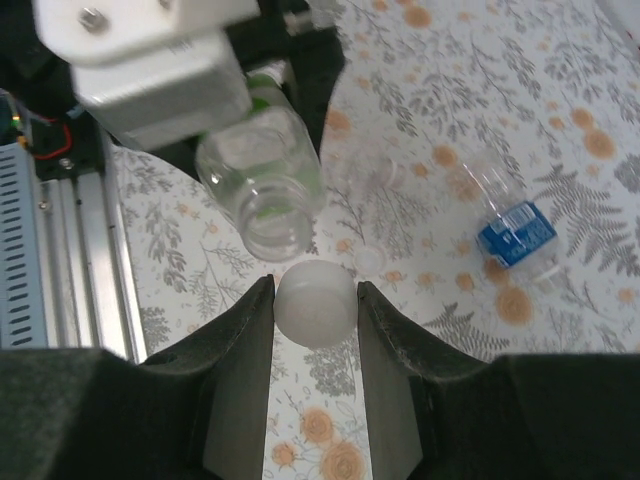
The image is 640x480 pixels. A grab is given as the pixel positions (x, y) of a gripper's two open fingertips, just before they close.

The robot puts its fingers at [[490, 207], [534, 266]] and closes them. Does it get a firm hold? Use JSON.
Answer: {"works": true}

